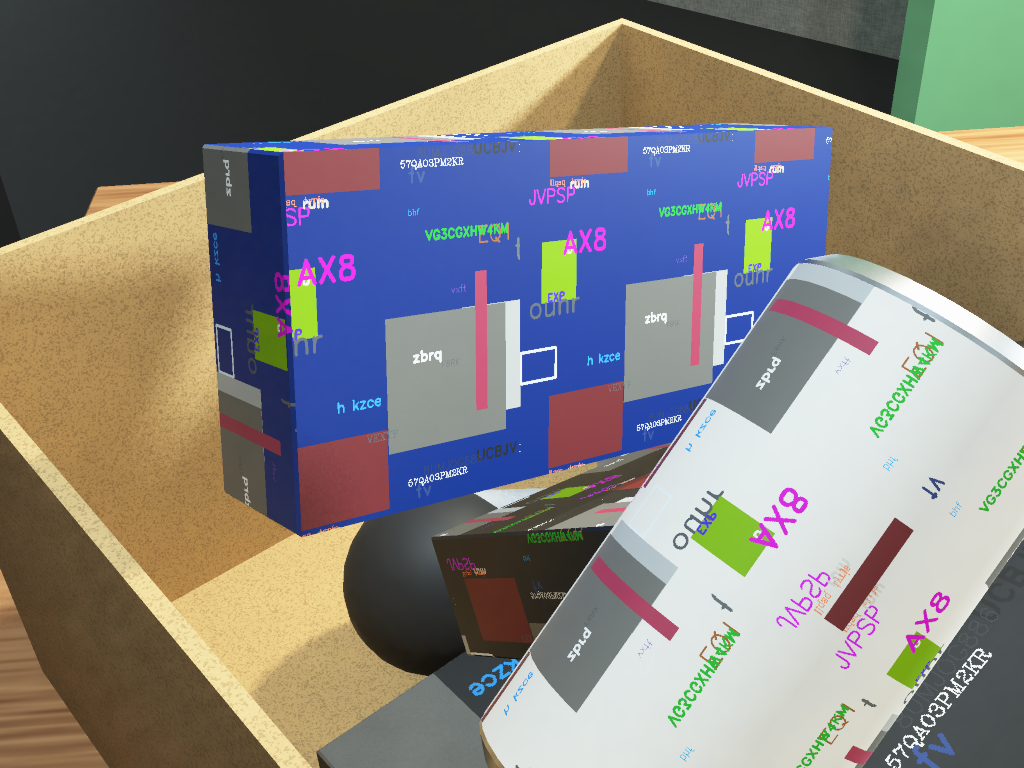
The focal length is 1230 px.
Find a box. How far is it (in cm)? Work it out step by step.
Location: (485, 301)
Opposite edges: (517, 132), (531, 477)
Apparent size = √((531 - 517)² + (477 - 132)²) = 345 px
True size ≈ 8.7 cm
Distance from the camera = focal length · true size / apparent size = 1230 · 8.7 / 345 = 31.0 cm
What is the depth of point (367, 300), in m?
0.275
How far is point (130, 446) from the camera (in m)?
0.438
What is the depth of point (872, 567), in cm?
21.5
